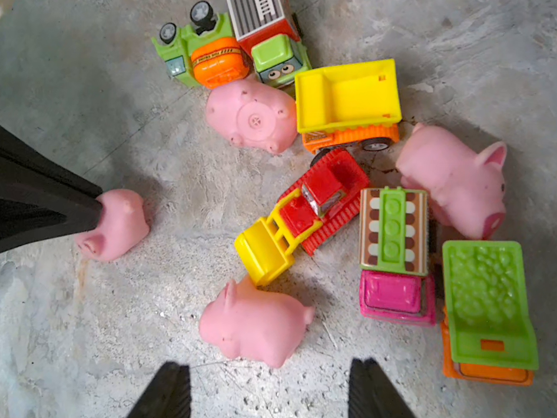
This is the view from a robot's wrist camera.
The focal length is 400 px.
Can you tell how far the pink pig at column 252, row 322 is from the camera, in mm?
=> 162
